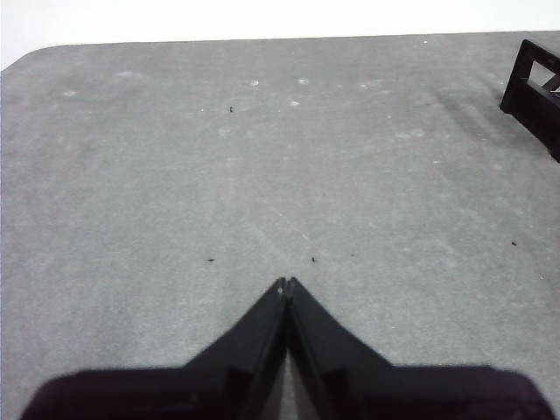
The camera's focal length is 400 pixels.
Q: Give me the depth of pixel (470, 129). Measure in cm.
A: about 43.2 cm
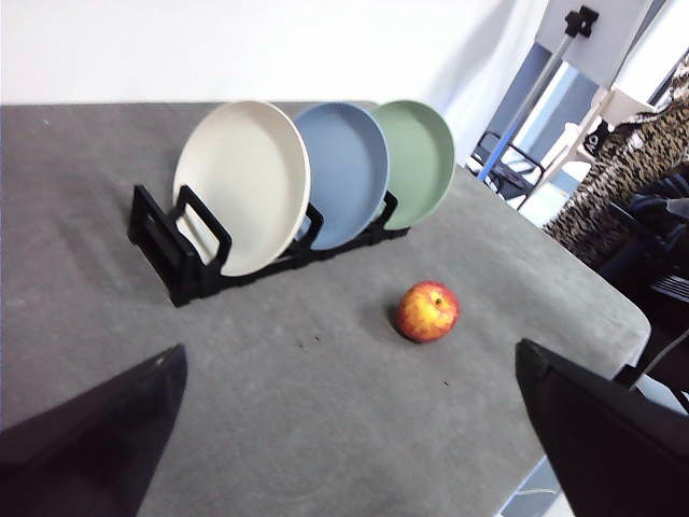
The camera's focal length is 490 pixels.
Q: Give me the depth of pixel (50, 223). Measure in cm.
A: about 55.5 cm
